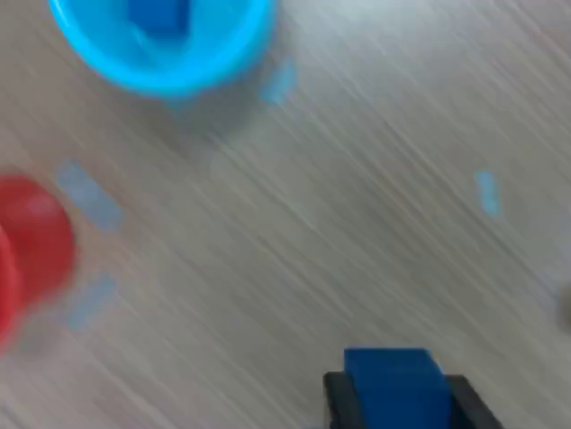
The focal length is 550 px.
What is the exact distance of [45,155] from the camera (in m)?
0.331

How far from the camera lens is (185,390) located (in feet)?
1.137

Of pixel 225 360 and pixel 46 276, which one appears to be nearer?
pixel 46 276

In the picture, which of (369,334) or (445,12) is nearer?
(445,12)

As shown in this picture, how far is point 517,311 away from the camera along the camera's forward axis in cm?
31.1

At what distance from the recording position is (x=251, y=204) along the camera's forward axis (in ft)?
1.050

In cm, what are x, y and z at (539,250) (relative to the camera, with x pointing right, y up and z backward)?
(13.9, -1.9, -30.3)

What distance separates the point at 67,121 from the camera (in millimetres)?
326

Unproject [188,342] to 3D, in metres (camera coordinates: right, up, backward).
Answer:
(-0.060, -0.079, -0.340)

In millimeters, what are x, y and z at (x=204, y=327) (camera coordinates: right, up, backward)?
(-49, -69, -337)

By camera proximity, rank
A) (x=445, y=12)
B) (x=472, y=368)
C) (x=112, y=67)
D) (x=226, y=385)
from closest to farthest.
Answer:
(x=112, y=67), (x=445, y=12), (x=472, y=368), (x=226, y=385)

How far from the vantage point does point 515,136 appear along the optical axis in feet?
0.967

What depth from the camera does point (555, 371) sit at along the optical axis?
31.4 centimetres

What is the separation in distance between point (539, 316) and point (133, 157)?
24.8 centimetres

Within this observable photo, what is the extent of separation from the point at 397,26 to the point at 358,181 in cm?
8.4

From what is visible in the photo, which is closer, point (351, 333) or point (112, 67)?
point (112, 67)

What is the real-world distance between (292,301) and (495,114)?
153mm

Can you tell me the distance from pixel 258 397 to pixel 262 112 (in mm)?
173

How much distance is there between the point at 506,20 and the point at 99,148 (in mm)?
234

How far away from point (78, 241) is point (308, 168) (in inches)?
5.81

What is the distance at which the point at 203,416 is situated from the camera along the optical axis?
0.348m

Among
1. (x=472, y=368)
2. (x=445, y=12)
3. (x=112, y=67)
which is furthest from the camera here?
(x=472, y=368)

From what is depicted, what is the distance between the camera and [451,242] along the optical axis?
0.309 metres
